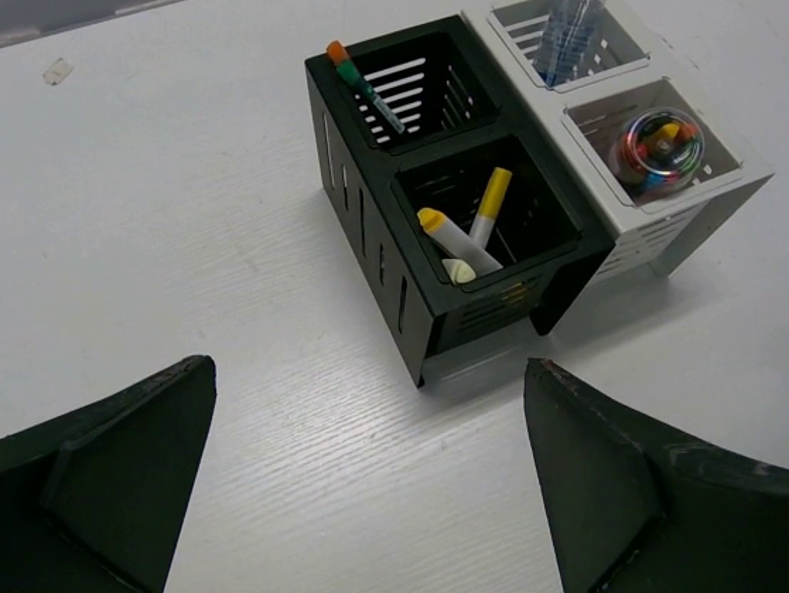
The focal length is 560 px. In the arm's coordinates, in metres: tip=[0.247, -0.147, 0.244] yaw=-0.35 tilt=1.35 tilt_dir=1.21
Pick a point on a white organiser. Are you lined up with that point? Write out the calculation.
White organiser: pixel (631, 75)
Spot straight below the gripper: (363, 494)
Offset right in the picture ≈ 0.159 m
Offset up in the picture ≈ 0.227 m
Picture right, in the arm's axes = (cos(yaw), sin(yaw)) = (cos(-0.35), sin(-0.35)) = (0.939, -0.343)
Picture up, in the arm's axes = (-sin(yaw), cos(yaw)) = (0.343, 0.939)
Move = offset right × picture right + offset up × picture up = 0.159 × (0.939, -0.343) + 0.227 × (0.343, 0.939) = (0.227, 0.159) m
New position = tip + move = (0.247, -0.147) + (0.227, 0.159) = (0.474, 0.012) m
Distance to move = √(0.227² + 0.159²) = 0.277 m
Lined up (within 0.02 m)? 0.277 ≥ 0.02, so no
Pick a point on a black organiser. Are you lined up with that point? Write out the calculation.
Black organiser: pixel (364, 157)
Spot straight below the gripper: (363, 494)
Offset right in the picture ≈ -0.004 m
Offset up in the picture ≈ 0.162 m
Picture right, in the arm's axes = (cos(yaw), sin(yaw)) = (cos(-0.35), sin(-0.35)) = (0.939, -0.343)
Picture up, in the arm's axes = (-sin(yaw), cos(yaw)) = (0.343, 0.939)
Move = offset right × picture right + offset up × picture up = -0.004 × (0.939, -0.343) + 0.162 × (0.343, 0.939) = (0.052, 0.153) m
New position = tip + move = (0.247, -0.147) + (0.052, 0.153) = (0.299, 0.006) m
Distance to move = √(0.052² + 0.153²) = 0.162 m
Lined up (within 0.02 m)? 0.162 ≥ 0.02, so no
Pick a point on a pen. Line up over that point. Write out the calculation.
Pen: pixel (335, 51)
Spot straight below the gripper: (363, 494)
Offset right in the picture ≈ -0.022 m
Offset up in the picture ≈ 0.232 m
Picture right, in the arm's axes = (cos(yaw), sin(yaw)) = (cos(-0.35), sin(-0.35)) = (0.939, -0.343)
Picture up, in the arm's axes = (-sin(yaw), cos(yaw)) = (0.343, 0.939)
Move = offset right × picture right + offset up × picture up = -0.022 × (0.939, -0.343) + 0.232 × (0.343, 0.939) = (0.059, 0.225) m
New position = tip + move = (0.247, -0.147) + (0.059, 0.225) = (0.306, 0.078) m
Distance to move = √(0.059² + 0.225²) = 0.233 m
Lined up to begin with (within 0.02 m)? 0.233 ≥ 0.02, so no
